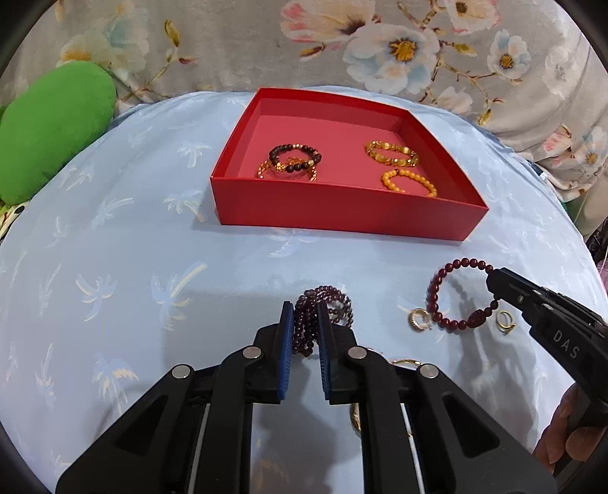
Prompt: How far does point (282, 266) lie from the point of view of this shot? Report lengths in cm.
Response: Approximately 16.4cm.

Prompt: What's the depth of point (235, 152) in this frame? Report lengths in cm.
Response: Maybe 20.4cm.

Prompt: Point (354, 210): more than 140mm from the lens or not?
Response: yes

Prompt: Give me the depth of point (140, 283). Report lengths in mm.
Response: Looks like 140mm.

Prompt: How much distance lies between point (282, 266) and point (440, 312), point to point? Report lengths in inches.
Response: Roughly 5.0in in a straight line.

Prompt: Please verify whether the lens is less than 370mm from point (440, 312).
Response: yes

